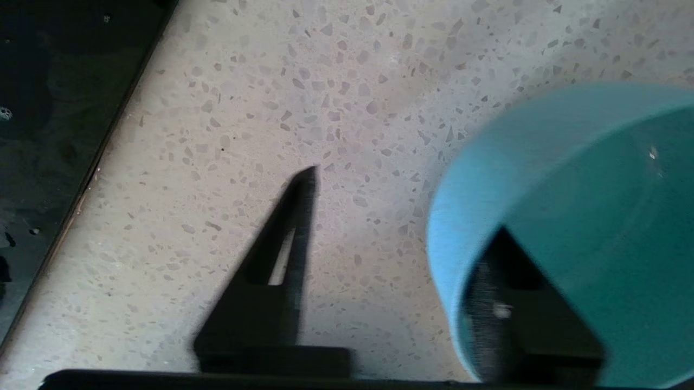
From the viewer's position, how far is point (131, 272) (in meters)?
0.14

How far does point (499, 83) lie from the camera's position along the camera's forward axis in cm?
12.9

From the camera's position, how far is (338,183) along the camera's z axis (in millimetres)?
136

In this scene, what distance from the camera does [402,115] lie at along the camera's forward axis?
128 mm

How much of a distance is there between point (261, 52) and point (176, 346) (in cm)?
13.0

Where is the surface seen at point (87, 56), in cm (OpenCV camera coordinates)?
(-7.7, -4.2, 10.2)

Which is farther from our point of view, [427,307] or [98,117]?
[427,307]

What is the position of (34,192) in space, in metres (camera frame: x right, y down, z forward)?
(-0.105, -0.002, 0.116)

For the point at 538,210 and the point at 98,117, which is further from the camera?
the point at 538,210

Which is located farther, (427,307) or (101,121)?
(427,307)

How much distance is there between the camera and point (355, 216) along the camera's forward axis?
14.3 centimetres

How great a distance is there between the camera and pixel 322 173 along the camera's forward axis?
13.4cm

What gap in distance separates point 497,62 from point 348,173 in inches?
2.62

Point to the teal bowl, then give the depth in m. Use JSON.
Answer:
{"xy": [569, 189], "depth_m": 0.153}

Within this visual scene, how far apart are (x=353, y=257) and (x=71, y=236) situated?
10.9cm

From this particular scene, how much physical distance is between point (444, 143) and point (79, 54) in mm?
122

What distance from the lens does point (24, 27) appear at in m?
0.10

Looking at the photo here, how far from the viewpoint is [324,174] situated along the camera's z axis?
0.439 ft
